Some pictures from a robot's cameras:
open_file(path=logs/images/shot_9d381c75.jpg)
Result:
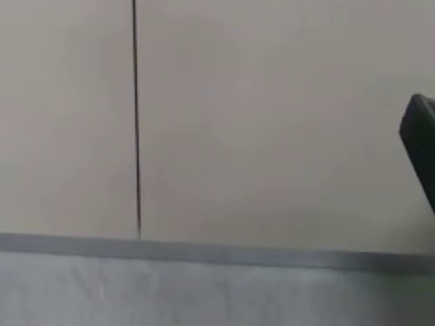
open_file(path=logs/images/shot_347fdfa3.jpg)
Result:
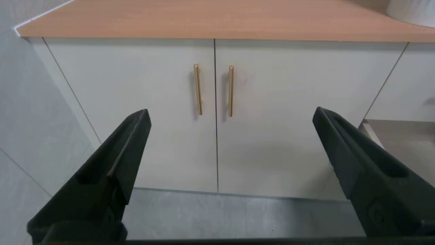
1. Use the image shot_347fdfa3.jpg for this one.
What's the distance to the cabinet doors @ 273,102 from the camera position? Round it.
59 centimetres from the camera.
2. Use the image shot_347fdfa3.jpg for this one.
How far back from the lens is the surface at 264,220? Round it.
About 94 centimetres.
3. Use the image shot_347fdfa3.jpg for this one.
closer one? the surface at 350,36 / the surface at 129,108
the surface at 350,36
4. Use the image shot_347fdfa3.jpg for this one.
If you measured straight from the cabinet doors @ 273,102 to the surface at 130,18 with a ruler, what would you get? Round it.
approx 42 centimetres
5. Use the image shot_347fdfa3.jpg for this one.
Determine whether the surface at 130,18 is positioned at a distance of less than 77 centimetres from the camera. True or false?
True
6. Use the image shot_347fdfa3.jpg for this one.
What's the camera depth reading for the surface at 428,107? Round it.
Estimated at 57 centimetres.
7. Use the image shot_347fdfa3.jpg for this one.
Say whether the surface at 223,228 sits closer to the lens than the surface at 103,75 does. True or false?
False
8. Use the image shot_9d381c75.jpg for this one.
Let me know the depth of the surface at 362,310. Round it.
Estimated at 85 centimetres.
